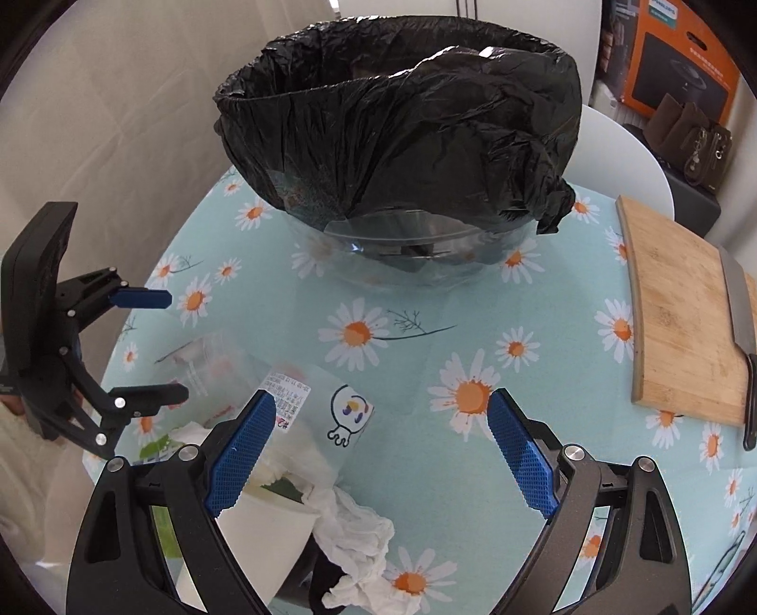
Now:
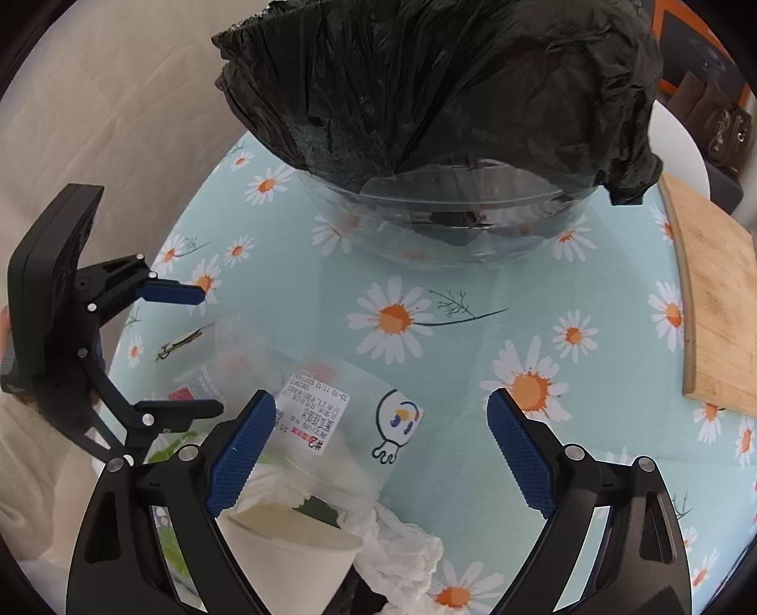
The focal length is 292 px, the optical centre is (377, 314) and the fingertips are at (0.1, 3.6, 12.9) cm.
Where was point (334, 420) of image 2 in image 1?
[298, 406]
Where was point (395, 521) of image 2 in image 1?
[352, 503]
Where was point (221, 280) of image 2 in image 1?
[211, 296]
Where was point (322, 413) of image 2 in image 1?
[289, 401]
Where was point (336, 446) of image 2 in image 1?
[299, 427]
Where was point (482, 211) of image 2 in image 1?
[422, 244]
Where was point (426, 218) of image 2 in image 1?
[378, 251]
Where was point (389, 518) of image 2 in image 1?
[347, 500]
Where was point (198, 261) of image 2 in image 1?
[192, 278]
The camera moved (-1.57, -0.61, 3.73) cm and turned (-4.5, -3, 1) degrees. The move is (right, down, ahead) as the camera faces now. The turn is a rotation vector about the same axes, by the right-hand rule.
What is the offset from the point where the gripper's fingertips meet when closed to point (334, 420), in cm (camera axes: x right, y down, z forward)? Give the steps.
In image 1: (298, 406)
Lens distortion: small
Corrected for the turn = (298, 406) rotated by (4.5, 3, -1) degrees = (317, 382)
Disparity in y = 382 - 420 = -38 px
Pixels from centre = 382 - 314 = 68 px
Depth = (focal length * move down - pixels from centre * move ahead) / disparity = (292 * (-0.61) - 68 * 3.73) / (-38) = (-178.12 - 253.64) / (-38) = -431.76 / (-38) = 11.4 cm
Right of the camera ≈ -1.8 cm
Down from the camera ≈ 4.4 cm
Offset = (right, down, depth) - fingertips = (-1.8, 4.4, 11.4) - (0.1, 3.6, 12.9) = (-1.9, 0.8, -1.5) cm
Would closing now pinch that exact spot? yes
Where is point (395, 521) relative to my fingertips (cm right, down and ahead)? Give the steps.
In image 1: (352, 503)
Lens distortion: too large to triangulate
Depth by eye ≈ 13.9 cm
Right of the camera ≈ 1.1 cm
Down from the camera ≈ 12.1 cm
Offset = (right, down, depth) - fingertips = (1.1, 12.1, 13.9) - (0.1, 3.6, 12.9) = (1.0, 8.5, 1.0) cm
Would closing now pinch that exact spot? no
